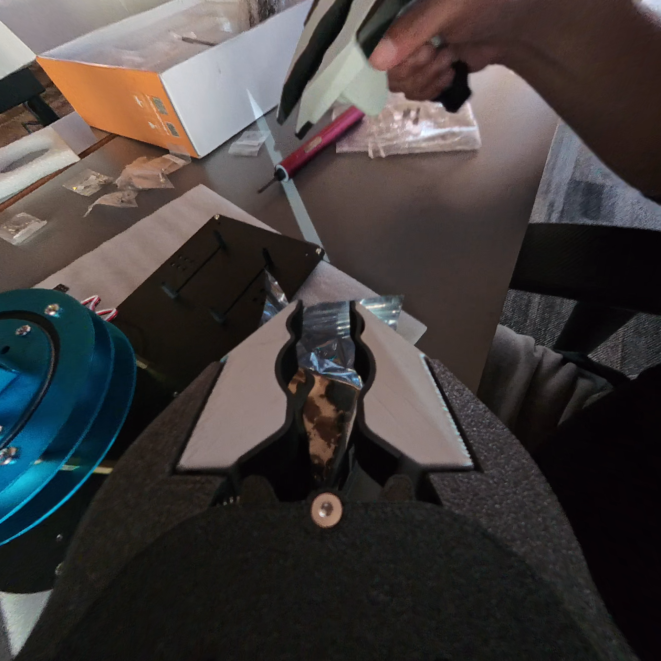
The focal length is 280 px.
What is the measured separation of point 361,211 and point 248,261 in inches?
4.90

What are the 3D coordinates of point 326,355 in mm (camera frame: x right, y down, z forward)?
(-3, 18, 194)

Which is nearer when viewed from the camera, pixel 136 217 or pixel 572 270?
pixel 572 270

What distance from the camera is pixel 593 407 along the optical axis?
0.233 meters

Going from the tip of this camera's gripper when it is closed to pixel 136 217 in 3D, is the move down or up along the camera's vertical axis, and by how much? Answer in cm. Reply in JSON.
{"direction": "up", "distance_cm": 11.5}

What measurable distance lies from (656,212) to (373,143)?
1558mm

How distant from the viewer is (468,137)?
321 mm

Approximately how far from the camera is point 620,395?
0.222 meters

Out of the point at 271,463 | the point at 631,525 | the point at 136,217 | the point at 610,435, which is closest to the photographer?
the point at 271,463

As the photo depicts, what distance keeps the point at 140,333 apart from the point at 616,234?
1.453 ft

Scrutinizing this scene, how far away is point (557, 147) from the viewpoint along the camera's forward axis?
1442 millimetres

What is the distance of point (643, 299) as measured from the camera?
242mm

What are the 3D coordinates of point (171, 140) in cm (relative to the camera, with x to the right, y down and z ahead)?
(-20.7, -24.7, 36.1)

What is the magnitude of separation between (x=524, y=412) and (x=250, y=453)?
0.304 meters

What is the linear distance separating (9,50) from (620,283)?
857 mm

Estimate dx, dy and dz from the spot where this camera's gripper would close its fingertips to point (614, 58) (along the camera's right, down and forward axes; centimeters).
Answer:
(22.3, -19.9, 6.5)

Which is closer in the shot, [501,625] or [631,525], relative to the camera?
[501,625]

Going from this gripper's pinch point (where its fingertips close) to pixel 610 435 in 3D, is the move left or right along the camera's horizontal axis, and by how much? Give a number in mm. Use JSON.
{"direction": "right", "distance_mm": 205}

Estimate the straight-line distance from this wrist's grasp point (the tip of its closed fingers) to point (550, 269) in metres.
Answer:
0.239

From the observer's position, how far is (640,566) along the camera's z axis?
0.157m

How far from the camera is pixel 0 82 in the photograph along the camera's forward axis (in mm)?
806

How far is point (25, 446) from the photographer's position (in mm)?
107

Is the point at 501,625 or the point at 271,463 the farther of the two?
the point at 271,463

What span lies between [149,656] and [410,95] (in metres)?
0.348

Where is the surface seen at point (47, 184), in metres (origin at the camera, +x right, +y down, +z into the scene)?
(-0.383, -0.197, 0.375)

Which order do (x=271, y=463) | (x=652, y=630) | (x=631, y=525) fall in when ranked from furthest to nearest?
(x=631, y=525) → (x=652, y=630) → (x=271, y=463)

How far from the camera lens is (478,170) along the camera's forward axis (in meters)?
0.294
